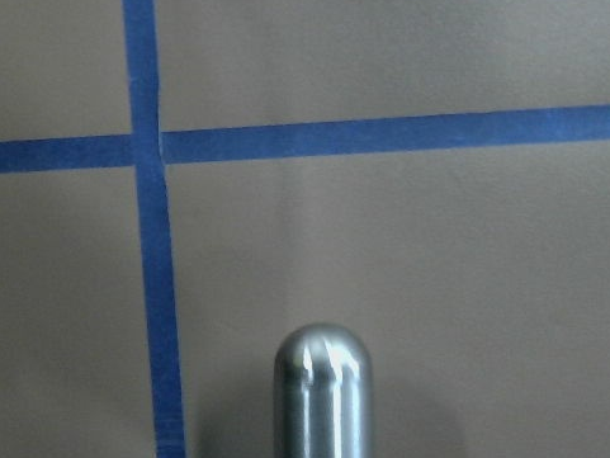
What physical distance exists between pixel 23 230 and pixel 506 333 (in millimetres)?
152

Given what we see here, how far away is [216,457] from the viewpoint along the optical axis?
18.5cm

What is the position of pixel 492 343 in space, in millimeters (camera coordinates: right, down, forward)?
(56, 34, 177)

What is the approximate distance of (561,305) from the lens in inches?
6.88

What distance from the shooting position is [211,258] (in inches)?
7.09

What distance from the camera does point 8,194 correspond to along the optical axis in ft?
0.60

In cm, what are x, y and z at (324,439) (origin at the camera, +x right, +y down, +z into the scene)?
(0.5, 5.7, 16.0)

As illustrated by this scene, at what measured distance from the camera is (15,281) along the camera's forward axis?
0.18 m

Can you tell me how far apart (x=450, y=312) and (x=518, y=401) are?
0.03m

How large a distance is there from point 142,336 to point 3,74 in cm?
9.2

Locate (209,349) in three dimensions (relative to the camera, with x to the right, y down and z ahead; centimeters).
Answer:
(-3.0, 3.8, 18.3)

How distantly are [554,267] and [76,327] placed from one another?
0.15 meters

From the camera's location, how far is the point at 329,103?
0.571 feet

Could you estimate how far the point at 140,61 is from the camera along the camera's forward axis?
6.95 inches

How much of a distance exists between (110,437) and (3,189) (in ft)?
0.28

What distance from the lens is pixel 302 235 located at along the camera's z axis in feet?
0.58

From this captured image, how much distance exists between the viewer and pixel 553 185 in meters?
0.17

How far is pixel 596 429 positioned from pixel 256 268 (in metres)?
0.11
